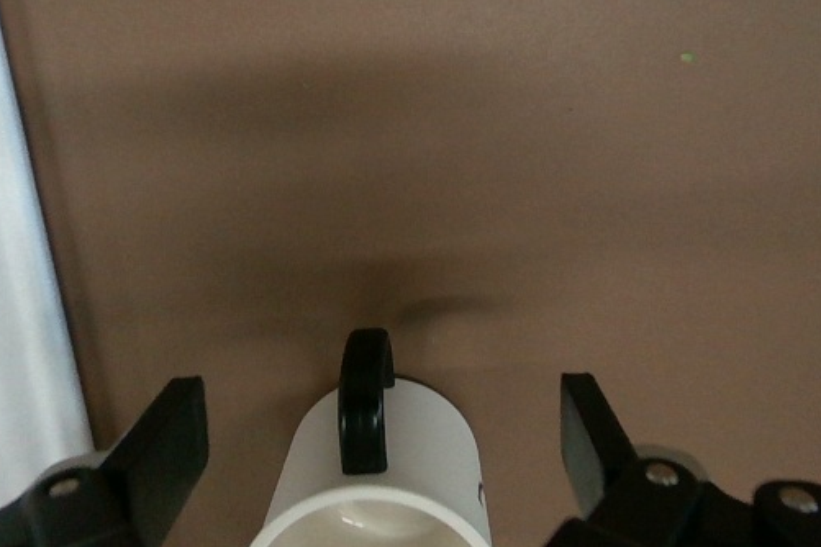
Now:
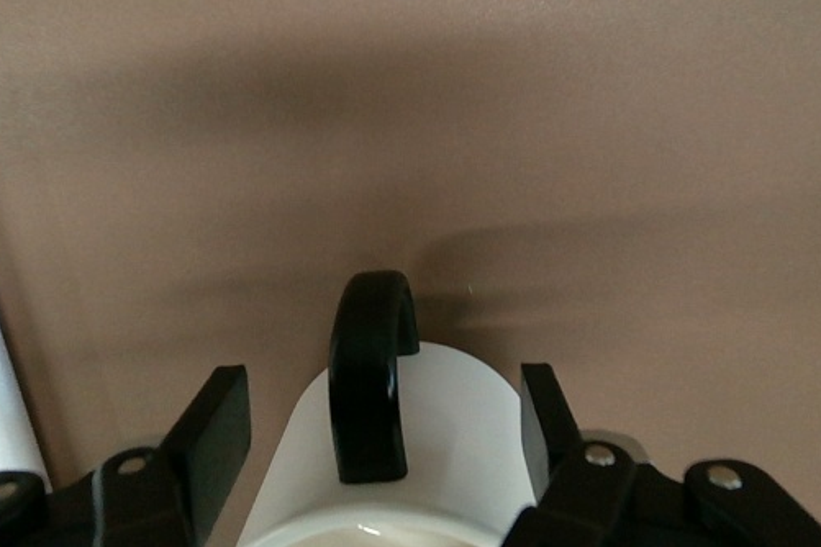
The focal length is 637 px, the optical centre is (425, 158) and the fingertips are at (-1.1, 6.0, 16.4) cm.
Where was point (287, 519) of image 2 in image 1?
[305, 496]
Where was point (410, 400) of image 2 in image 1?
[391, 416]
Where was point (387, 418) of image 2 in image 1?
[377, 430]
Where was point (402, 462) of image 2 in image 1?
[384, 460]
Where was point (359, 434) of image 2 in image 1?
[358, 440]
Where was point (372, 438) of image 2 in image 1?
[367, 442]
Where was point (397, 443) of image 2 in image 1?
[381, 447]
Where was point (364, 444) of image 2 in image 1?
[361, 447]
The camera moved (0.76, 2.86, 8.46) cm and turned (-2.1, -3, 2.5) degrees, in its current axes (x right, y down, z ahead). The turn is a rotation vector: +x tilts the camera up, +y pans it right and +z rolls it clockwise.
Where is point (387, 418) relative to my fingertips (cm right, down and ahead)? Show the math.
Match in image 1: (377, 430)
Lens distortion: small
With the camera's turn undone = (377, 430) rotated by (2.1, 3, -2.5) degrees = (422, 403)
Disparity in x = 422 − 387 = 35 px
Pixels from centre = 422 − 425 = -3 px
Depth = (focal length × move right − pixels from centre × move ahead) / disparity = (637 × 0.76 − (-3) × 8.46) / 35 = (484.12 − (-25.38)) / 35 = 509.5 / 35 = 14.6 cm
Right of the camera = (x − centre x) × depth / focal length = (387 − 425) × 14.6 / 637 = -0.9 cm
Down from the camera = (y − centre y) × depth / focal length = (418 − 158) × 14.6 / 637 = 6.0 cm
From the fingertips = (right, down, depth) − fingertips = (-0.9, 6.0, 14.6) − (-1.1, 6.0, 16.4) = (0.2, 0.0, -1.8) cm
Between the fingers? yes
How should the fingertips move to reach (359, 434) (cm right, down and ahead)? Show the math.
Match in image 1: (358, 440)
Lens distortion: small
With the camera's turn undone = (358, 440) rotated by (2.1, 3, -2.5) degrees = (404, 413)
Disparity in x = 404 − 359 = 45 px
Pixels from centre = 404 − 425 = -21 px
Depth = (focal length × move right − pixels from centre × move ahead) / disparity = (637 × 0.76 − (-21) × 8.46) / 45 = (484.12 − (-177.66)) / 45 = 661.78 / 45 = 14.7 cm
Right of the camera = (x − centre x) × depth / focal length = (359 − 425) × 14.7 / 637 = -1.5 cm
Down from the camera = (y − centre y) × depth / focal length = (434 − 158) × 14.7 / 637 = 6.4 cm
From the fingertips = (right, down, depth) − fingertips = (-1.5, 6.4, 14.7) − (-1.1, 6.0, 16.4) = (-0.4, 0.4, -1.7) cm
Between the fingers? yes
